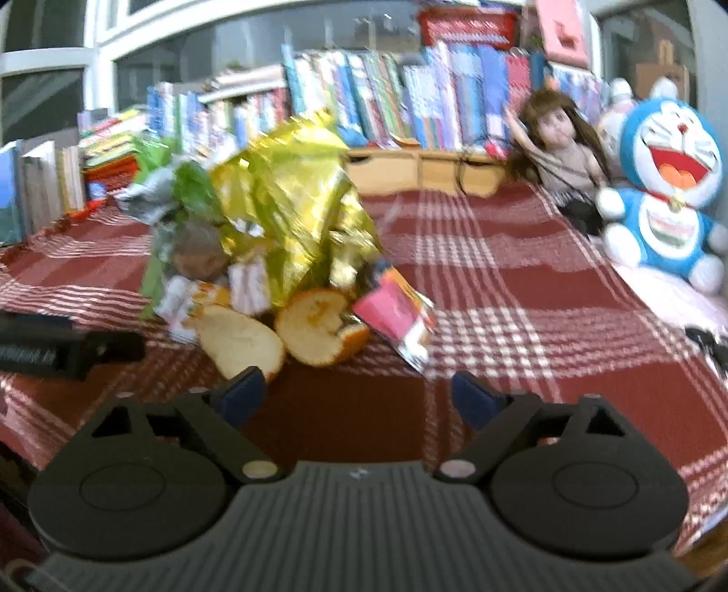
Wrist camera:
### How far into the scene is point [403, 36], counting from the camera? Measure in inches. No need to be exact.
roughly 29 in

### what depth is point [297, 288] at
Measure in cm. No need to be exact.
roughly 22 cm

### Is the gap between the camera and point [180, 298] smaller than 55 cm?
yep

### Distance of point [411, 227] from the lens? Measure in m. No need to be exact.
roughly 0.43 m

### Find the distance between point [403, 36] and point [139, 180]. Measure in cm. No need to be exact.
roughly 84 cm

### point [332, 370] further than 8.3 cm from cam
yep

